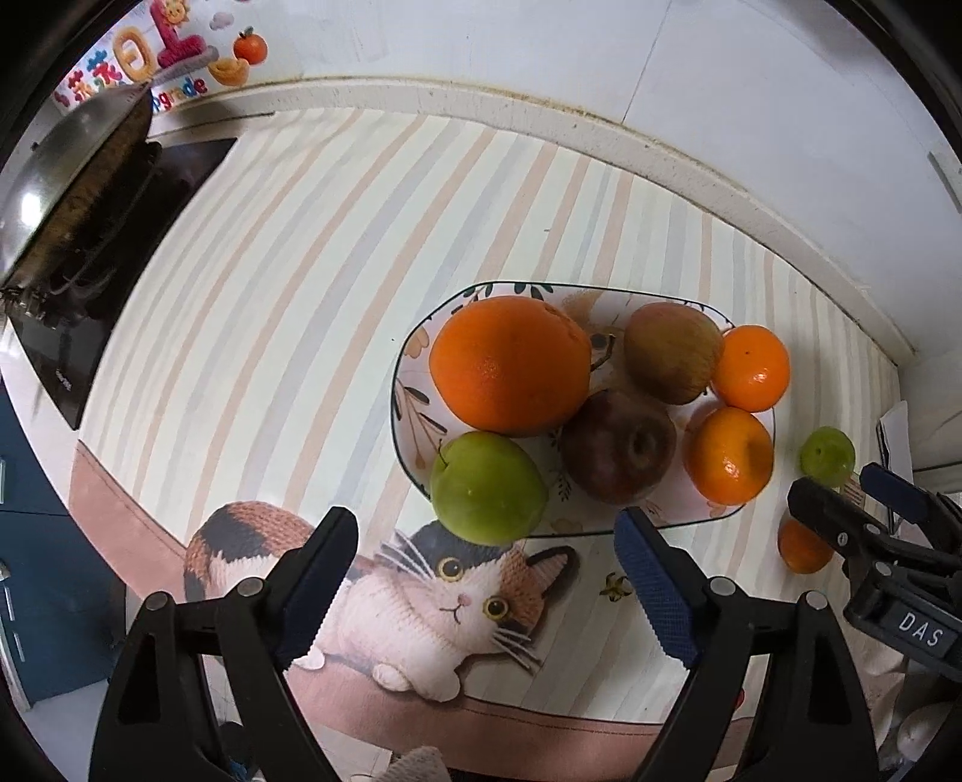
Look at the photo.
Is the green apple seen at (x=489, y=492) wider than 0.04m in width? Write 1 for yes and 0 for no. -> 1
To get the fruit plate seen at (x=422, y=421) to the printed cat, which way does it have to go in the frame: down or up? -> Down
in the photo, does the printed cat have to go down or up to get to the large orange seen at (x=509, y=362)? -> Up
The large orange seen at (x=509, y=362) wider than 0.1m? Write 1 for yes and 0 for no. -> 0
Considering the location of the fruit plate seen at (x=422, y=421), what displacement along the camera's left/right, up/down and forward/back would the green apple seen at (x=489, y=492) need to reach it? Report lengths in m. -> Left: 0.039m, up: 0.029m, forward: 0.057m
